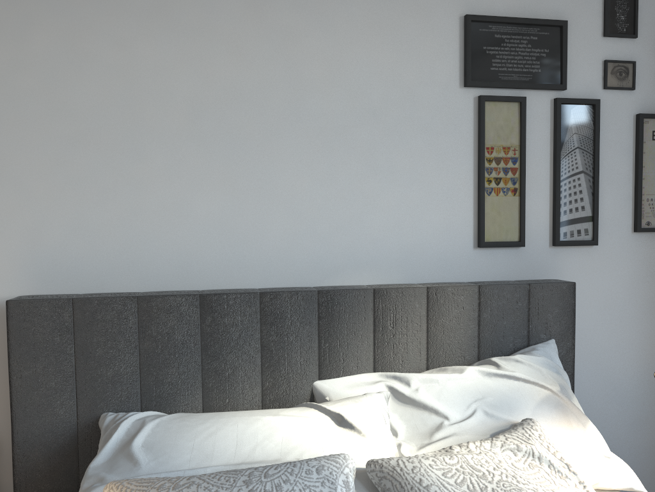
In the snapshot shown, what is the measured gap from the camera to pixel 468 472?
3.95 feet

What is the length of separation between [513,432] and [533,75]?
1.19m

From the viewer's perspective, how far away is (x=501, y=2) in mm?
1887

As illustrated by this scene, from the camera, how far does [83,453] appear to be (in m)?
1.56

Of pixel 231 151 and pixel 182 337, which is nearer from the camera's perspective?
pixel 182 337

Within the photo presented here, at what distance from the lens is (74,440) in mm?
1553

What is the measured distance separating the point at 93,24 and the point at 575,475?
175 cm

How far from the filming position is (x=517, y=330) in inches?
70.0

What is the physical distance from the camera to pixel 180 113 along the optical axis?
1.71 metres

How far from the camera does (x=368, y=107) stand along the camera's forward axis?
1822mm

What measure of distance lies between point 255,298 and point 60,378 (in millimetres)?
565

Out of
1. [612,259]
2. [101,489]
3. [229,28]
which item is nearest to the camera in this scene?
[101,489]

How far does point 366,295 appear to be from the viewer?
168cm

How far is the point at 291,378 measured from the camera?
1650mm

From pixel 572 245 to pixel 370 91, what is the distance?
0.87 meters

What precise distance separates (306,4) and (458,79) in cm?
55

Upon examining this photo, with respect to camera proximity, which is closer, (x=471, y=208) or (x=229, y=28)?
(x=229, y=28)

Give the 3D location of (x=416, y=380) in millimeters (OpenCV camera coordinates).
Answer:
(253, 355, 1622)

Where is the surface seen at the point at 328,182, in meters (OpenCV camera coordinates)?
(0.00, -0.23, 1.81)

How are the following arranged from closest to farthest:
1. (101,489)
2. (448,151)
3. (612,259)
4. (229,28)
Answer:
(101,489)
(229,28)
(448,151)
(612,259)

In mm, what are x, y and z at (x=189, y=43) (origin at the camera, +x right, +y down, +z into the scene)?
(-417, -642, 1709)

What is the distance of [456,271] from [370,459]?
838mm
